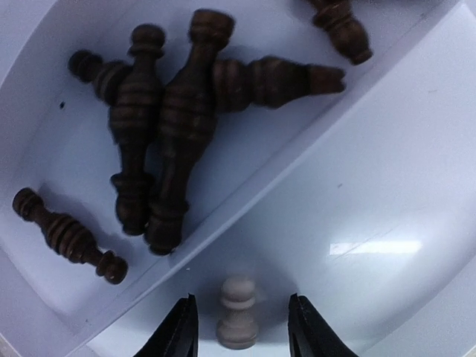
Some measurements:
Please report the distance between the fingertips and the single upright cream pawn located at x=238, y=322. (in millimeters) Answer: 7
